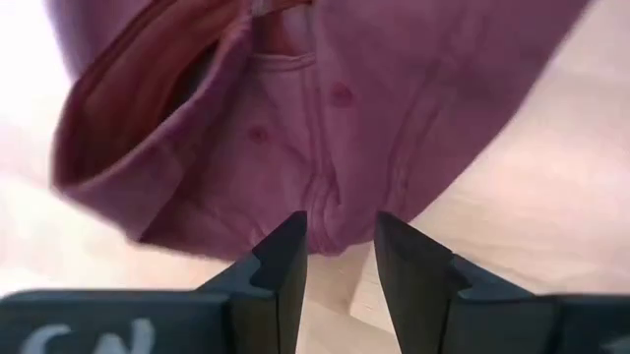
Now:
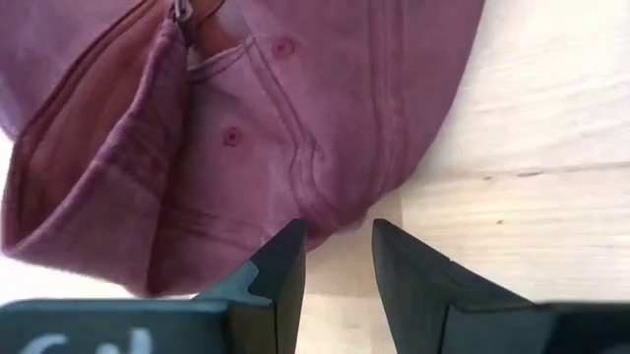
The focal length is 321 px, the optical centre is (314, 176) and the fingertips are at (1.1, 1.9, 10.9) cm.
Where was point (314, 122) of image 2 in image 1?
[341, 166]
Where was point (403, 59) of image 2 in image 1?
[422, 142]
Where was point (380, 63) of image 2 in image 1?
[405, 136]
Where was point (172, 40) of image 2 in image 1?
[245, 36]
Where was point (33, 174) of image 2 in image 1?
[85, 115]
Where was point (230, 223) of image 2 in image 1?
[227, 204]
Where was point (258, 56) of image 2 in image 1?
[310, 78]
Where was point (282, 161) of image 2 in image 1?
[297, 182]
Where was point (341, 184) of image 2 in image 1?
[344, 226]
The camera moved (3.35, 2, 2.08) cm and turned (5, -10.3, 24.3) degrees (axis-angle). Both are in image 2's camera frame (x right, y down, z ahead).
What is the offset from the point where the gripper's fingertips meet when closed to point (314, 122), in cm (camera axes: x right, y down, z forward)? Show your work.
In image 1: (341, 166)
Lens distortion: small
With the camera's turn undone = (341, 166) rotated by (-5, 10.3, -24.3) degrees = (398, 171)
Disparity in x = 398 - 314 = 84 px
Pixels from centre = 398 - 314 = 84 px
Depth = (focal length × move right - pixels from centre × move ahead) / disparity = (321 × 3.35 - 84 × 2.08) / 84 = (1075.35 - 174.72) / 84 = 900.63 / 84 = 10.7 cm
Right of the camera = (x - centre x) × depth / focal length = (314 - 314) × 10.7 / 321 = 0.0 cm
Down from the camera = (y - centre y) × depth / focal length = (122 - 176) × 10.7 / 321 = -1.8 cm
Offset = (right, down, depth) - fingertips = (0.0, -1.8, 10.7) - (1.1, 1.9, 10.9) = (-1.1, -3.7, -0.2) cm
Between the fingers? no
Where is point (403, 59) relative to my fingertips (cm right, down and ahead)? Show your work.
In image 1: (422, 142)
Lens distortion: small
With the camera's turn undone = (422, 142) rotated by (-5, 10.3, -24.3) degrees = (468, 111)
Disparity in x = 468 - 403 = 65 px
Pixels from centre = 468 - 314 = 154 px
Depth = (focal length × move right - pixels from centre × move ahead) / disparity = (321 × 3.35 - 154 × 2.08) / 65 = (1075.35 - 320.32) / 65 = 755.03 / 65 = 11.6 cm
Right of the camera = (x - centre x) × depth / focal length = (403 - 314) × 11.6 / 321 = 3.2 cm
Down from the camera = (y - centre y) × depth / focal length = (59 - 176) × 11.6 / 321 = -4.2 cm
Offset = (right, down, depth) - fingertips = (3.2, -4.2, 11.6) - (1.1, 1.9, 10.9) = (2.1, -6.1, 0.7) cm
Between the fingers? no
